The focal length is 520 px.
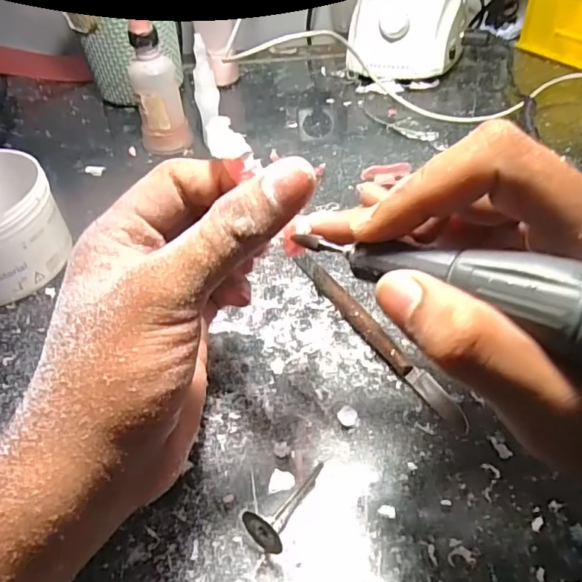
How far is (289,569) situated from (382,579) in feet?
0.124

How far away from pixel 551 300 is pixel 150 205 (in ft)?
0.482

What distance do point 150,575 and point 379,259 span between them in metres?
0.163

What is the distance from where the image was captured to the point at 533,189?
0.462ft

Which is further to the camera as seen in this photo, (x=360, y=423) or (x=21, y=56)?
(x=21, y=56)

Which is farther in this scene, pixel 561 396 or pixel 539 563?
pixel 539 563

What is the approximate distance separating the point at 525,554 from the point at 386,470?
65mm

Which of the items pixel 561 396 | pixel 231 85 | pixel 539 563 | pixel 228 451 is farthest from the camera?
pixel 231 85

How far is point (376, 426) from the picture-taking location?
0.846 feet

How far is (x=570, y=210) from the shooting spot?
140mm

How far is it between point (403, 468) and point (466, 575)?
0.050m

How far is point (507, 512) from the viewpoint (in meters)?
0.226

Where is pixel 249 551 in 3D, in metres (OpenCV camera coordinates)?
(-0.018, 0.111, 0.219)

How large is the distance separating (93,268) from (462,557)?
0.187 meters

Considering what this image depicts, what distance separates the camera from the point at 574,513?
22.5 cm

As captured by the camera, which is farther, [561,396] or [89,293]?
[89,293]

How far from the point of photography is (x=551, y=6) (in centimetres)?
51.1

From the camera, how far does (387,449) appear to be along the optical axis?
0.817ft

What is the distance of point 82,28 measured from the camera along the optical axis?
1.494ft

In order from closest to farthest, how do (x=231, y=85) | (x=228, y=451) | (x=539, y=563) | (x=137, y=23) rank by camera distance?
(x=539, y=563), (x=228, y=451), (x=137, y=23), (x=231, y=85)

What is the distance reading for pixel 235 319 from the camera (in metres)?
0.312

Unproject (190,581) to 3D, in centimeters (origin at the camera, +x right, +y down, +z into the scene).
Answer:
(-4.2, 12.0, 21.2)

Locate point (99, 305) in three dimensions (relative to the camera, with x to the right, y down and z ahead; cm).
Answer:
(-6.3, 0.5, 17.0)
